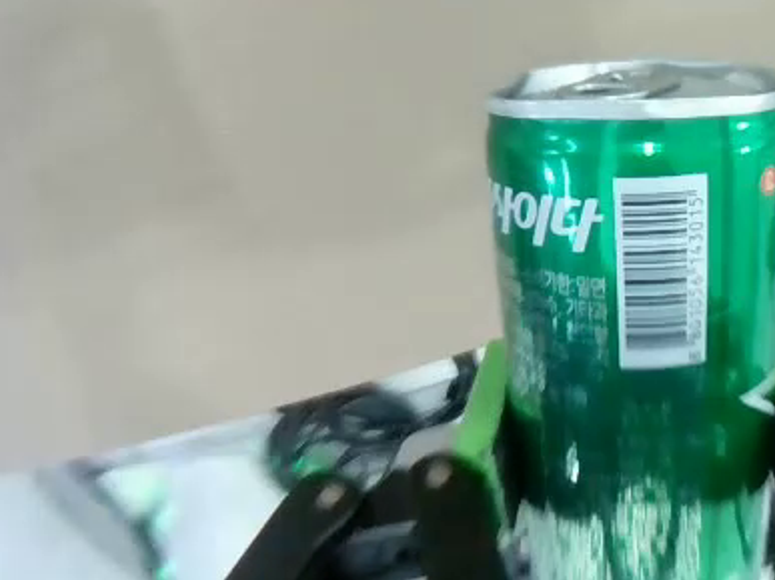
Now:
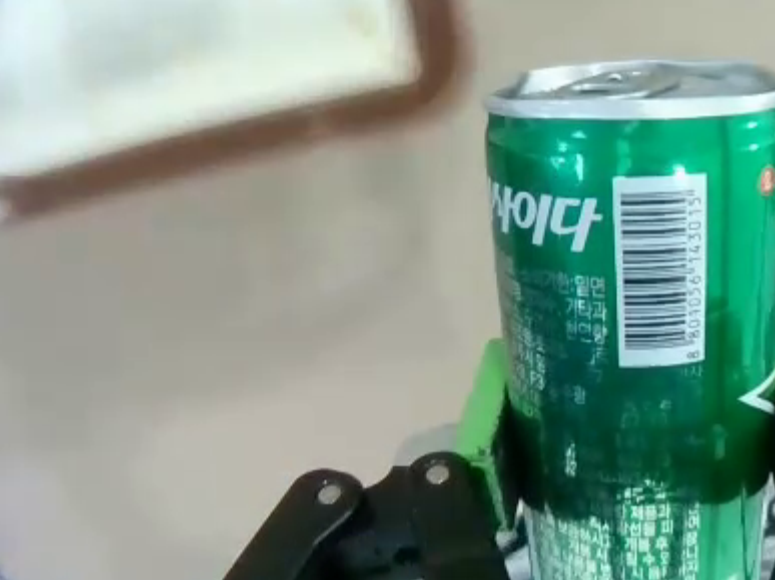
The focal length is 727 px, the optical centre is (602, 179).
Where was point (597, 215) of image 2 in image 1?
moved
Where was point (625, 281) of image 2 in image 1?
moved
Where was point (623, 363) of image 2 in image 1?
moved
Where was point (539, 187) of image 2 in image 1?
moved
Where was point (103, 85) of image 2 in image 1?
out of view
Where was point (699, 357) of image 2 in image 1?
moved
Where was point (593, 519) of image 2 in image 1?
moved
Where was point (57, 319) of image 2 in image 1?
out of view
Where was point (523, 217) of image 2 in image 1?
moved
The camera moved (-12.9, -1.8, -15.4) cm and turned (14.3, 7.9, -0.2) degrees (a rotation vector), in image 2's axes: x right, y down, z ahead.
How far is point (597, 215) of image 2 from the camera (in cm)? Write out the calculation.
Same point in image 1: it moved, so can't triangulate
Depth by eye ~ 10.2 cm
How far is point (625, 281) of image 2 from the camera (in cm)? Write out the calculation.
Same point in image 1: it moved, so can't triangulate
Depth by eye ~ 10.4 cm
